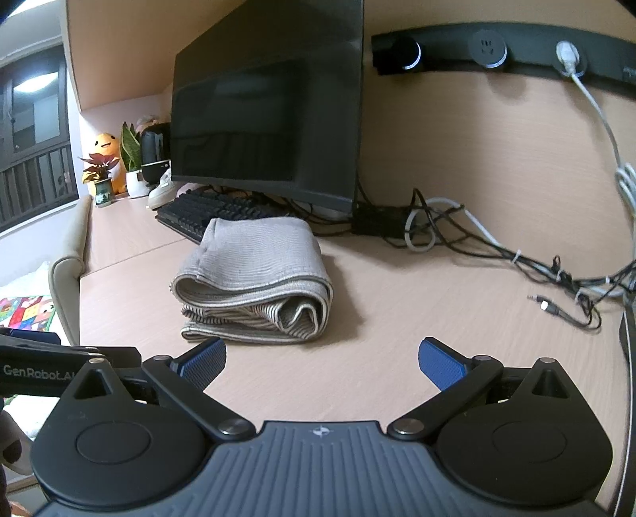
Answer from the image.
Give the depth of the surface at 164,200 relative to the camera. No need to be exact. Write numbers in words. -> eighty-four centimetres
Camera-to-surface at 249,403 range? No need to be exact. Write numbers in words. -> twenty-one centimetres
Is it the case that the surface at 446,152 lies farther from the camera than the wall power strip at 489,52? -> yep
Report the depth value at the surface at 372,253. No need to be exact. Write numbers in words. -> forty-six centimetres
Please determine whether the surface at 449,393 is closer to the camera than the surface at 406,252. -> yep
